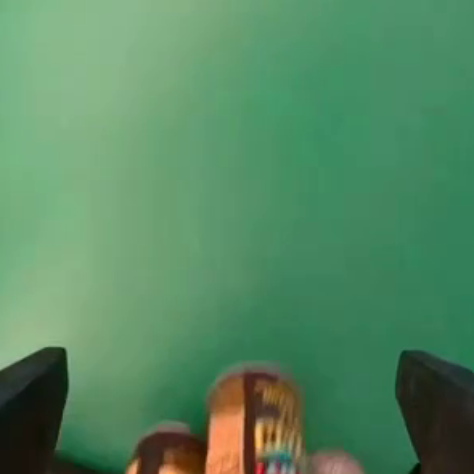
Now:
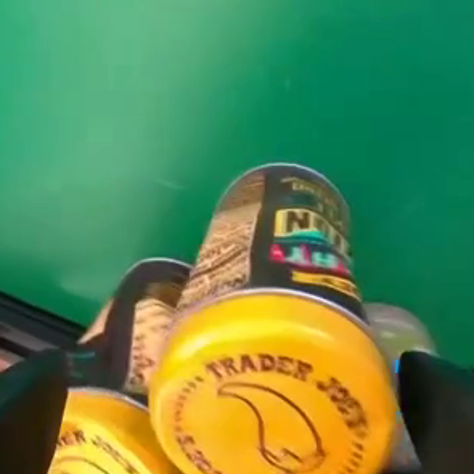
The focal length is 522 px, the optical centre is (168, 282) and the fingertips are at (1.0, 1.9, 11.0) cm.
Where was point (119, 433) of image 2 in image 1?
out of view
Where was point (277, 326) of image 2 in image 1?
out of view
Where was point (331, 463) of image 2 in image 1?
out of view
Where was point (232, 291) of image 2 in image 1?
out of view
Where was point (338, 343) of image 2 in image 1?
out of view
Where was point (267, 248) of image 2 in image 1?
[253, 467]
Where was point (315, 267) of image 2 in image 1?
out of view
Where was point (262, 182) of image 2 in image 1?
[242, 391]
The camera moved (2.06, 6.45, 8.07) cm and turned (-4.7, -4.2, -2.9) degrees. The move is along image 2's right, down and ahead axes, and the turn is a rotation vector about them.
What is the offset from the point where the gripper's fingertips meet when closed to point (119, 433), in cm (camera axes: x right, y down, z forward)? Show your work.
Same point in image 1: out of view, so can't triangulate
Depth by eye ≈ 12.2 cm
Right of the camera = (x − centre x) × depth / focal length = (119 − 168) × 12.2 / 522 = -1.1 cm
Down from the camera = (y − centre y) × depth / focal length = (433 − 282) × 12.2 / 522 = 3.5 cm
Offset = (right, down, depth) − fingertips = (-1.1, 3.5, 12.2) − (1.0, 1.9, 11.0) = (-2.1, 1.6, 1.2) cm
Would the fingertips close on that exact spot? no
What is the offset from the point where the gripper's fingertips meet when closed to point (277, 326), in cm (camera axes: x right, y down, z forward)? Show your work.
Same point in image 1: out of view, so can't triangulate
Depth by eye ≈ 9.1 cm
Right of the camera = (x − centre x) × depth / focal length = (277 − 168) × 9.1 / 522 = 1.9 cm
Down from the camera = (y − centre y) × depth / focal length = (326 − 282) × 9.1 / 522 = 0.8 cm
Offset = (right, down, depth) − fingertips = (1.9, 0.8, 9.1) − (1.0, 1.9, 11.0) = (0.9, -1.1, -1.9) cm
Would the fingertips close on that exact spot? maybe
